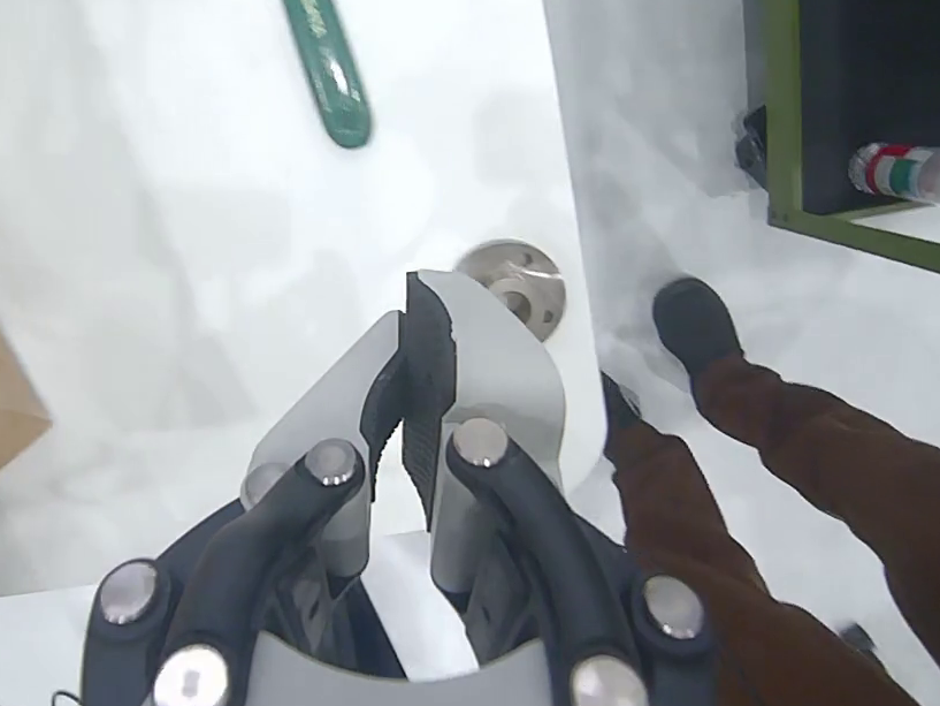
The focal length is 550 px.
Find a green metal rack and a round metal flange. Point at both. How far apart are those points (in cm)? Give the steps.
Green metal rack: at (850, 16), depth ≈ 63.6 cm
Round metal flange: at (516, 285), depth ≈ 24.0 cm
Offset in the image plane ≈ 62.8 cm
Depth offset = 63.6 − 24.0 = 39.6 cm
Distance = √(offset in the image plane² + depth offset²) = √(62.8² + 39.6²) = 74.2 cm
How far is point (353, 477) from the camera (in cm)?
8.6
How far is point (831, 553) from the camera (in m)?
1.00
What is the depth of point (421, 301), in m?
0.12
